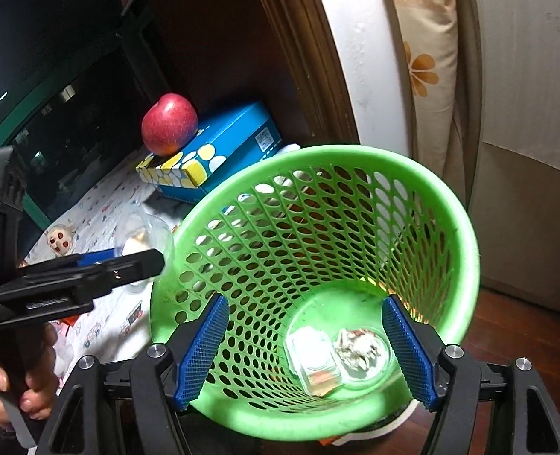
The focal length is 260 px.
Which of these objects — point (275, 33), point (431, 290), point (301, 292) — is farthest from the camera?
point (301, 292)

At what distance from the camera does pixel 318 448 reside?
0.53m

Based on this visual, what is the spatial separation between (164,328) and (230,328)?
113 mm

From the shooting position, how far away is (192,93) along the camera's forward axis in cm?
46.8

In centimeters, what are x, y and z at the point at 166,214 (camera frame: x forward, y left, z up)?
(43.1, 20.0, 2.4)

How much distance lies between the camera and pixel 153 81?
773mm

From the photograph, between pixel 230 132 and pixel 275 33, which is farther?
pixel 230 132

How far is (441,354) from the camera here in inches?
2.58

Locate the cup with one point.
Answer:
(145,231)

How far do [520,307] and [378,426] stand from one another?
61.7 cm

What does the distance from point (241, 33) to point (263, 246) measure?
0.29m

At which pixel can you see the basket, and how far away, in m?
(431,193), 0.184 m

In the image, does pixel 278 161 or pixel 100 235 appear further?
pixel 100 235

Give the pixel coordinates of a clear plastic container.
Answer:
(314, 364)

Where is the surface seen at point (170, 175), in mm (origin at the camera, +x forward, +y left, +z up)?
(331, 150, 70)

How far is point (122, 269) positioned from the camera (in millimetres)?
138

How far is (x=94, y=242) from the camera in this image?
0.51 m

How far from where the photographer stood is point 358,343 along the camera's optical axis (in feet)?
1.03

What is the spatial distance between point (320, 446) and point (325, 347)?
0.49m

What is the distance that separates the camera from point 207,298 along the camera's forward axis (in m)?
0.27
